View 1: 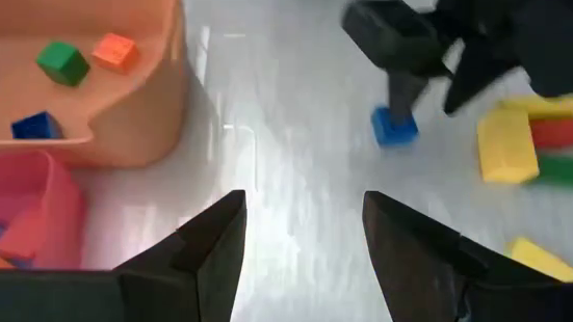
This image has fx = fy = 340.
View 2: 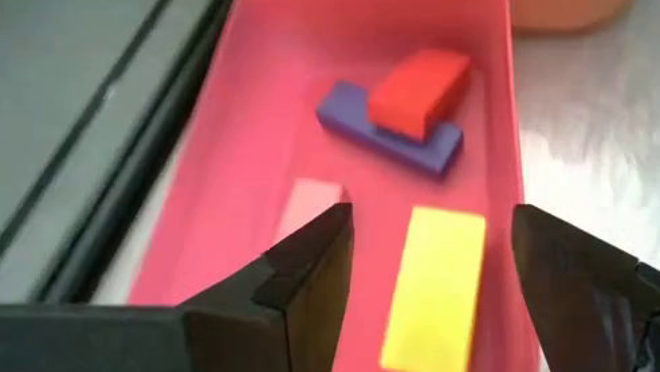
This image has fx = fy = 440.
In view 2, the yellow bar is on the right.
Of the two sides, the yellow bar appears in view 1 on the right.
